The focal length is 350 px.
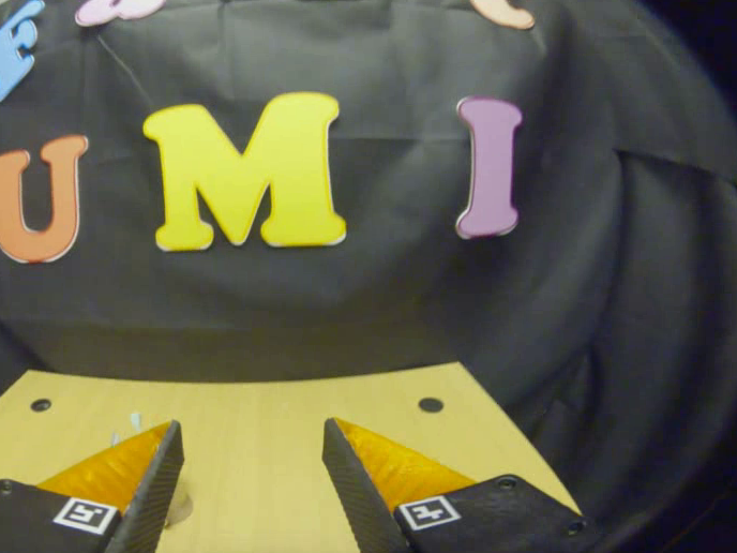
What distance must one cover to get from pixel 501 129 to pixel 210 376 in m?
0.86

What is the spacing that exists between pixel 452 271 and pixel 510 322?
0.24 m

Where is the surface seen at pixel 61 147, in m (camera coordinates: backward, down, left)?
(-0.395, -0.285, 0.532)

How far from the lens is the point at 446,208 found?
25.68 inches

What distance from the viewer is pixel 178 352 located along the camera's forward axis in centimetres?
60.3

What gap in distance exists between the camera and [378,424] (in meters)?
0.61

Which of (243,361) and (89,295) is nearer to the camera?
(89,295)

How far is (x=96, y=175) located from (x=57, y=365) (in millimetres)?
519

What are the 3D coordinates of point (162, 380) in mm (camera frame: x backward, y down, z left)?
(-620, 269, 435)

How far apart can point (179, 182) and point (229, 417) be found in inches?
20.13

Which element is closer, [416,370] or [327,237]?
[327,237]

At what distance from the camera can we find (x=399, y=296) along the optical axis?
698mm

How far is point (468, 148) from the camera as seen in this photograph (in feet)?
2.04

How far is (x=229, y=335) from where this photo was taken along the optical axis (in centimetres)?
62.7

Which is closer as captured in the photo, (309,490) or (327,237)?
(309,490)

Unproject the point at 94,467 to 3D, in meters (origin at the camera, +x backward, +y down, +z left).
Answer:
(-0.071, 0.077, 0.085)

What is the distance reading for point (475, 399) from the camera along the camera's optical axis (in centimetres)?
70.0

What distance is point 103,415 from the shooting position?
0.48 m

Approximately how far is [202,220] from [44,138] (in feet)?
1.27

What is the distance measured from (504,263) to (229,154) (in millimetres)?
613

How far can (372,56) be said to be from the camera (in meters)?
0.51
